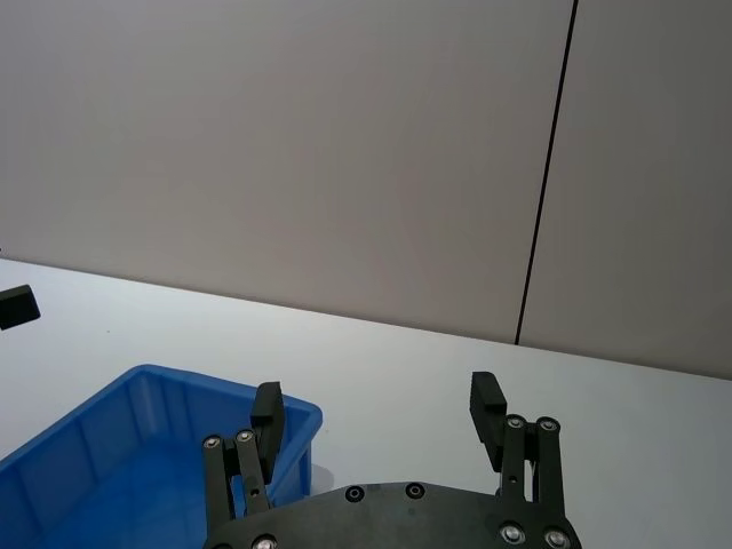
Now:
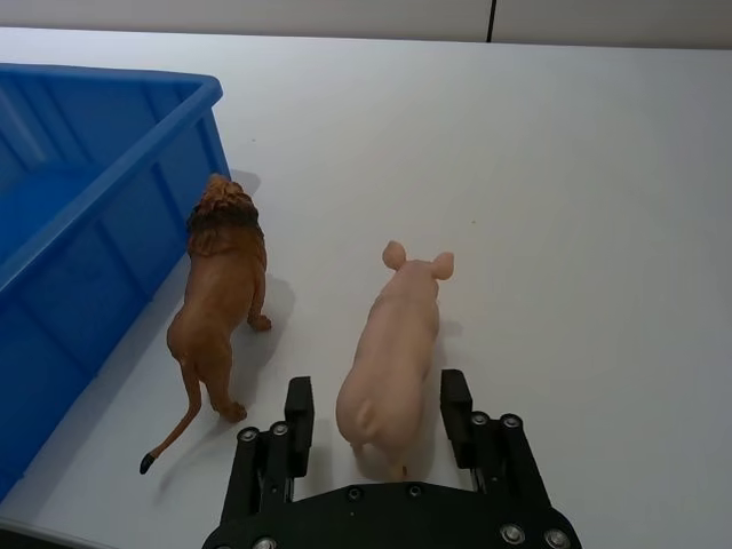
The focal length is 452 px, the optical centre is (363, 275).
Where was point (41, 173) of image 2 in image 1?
[152, 446]
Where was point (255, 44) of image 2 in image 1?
[325, 322]
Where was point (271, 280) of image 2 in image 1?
out of view
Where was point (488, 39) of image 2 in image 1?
[516, 341]
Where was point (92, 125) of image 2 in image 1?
[207, 418]
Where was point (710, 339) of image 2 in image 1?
out of view
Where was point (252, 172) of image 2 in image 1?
[326, 468]
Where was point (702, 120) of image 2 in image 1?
[707, 457]
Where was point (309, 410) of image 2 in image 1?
out of view
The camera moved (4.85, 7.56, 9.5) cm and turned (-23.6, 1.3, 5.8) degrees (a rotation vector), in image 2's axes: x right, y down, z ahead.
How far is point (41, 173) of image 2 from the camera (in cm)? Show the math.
Same point in image 1: (152, 446)
Lens distortion: small
Without the rotation = (152, 446) rotated by (23.6, -1.3, -5.8) degrees = (163, 273)
Parallax in x = 163 - 41 = 122 px
Pixels from centre = 163 - 363 = -200 px
Depth = (focal length * move right - pixels from centre * move ahead) / parallax = (452 * 4.85 - (-200) * 9.5) / 122 = (2192.2 - (-1900)) / 122 = 4092.2 / 122 = 33.5 cm
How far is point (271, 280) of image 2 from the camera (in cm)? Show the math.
Same point in image 1: out of view, so can't triangulate
Estimated depth ≈ 25.1 cm
